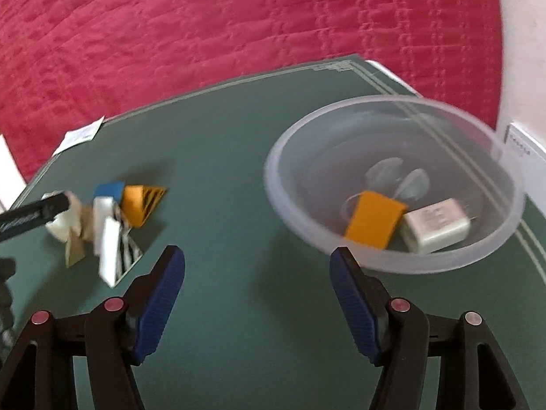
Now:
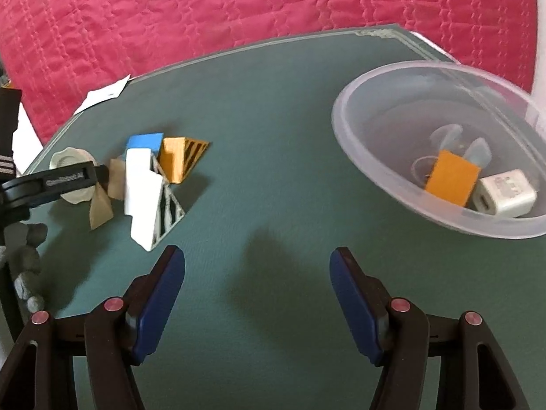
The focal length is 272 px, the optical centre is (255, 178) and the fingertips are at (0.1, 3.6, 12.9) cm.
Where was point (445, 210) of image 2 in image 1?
[363, 254]
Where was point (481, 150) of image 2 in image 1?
[418, 181]
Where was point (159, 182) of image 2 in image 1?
[117, 229]
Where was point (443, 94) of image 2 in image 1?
[383, 127]
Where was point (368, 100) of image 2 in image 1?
[303, 144]
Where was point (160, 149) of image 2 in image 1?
[122, 196]
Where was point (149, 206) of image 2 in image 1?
[111, 249]
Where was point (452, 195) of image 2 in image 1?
[371, 238]
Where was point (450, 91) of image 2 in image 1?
[391, 124]
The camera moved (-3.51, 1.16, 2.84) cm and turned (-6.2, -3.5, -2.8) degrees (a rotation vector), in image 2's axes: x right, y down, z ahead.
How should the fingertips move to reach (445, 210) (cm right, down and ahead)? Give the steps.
Same point in image 1: (363, 254)
Lens distortion: too large to triangulate
Depth ≈ 11.1 cm
Right of the camera ≈ 9.5 cm
Down from the camera ≈ 1.6 cm
From the fingertips = (right, down, depth) - fingertips = (9.5, 1.6, 11.1) - (0.1, 3.6, 12.9) = (9.4, -2.0, -1.8) cm
Between the fingers? no
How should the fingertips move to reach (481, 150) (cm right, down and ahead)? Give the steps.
Same point in image 1: (418, 181)
Lens distortion: too large to triangulate
Depth ≈ 16.5 cm
Right of the camera ≈ 18.6 cm
Down from the camera ≈ -2.3 cm
From the fingertips = (right, down, depth) - fingertips = (18.6, -2.3, 16.5) - (0.1, 3.6, 12.9) = (18.5, -5.9, 3.6) cm
Between the fingers? no
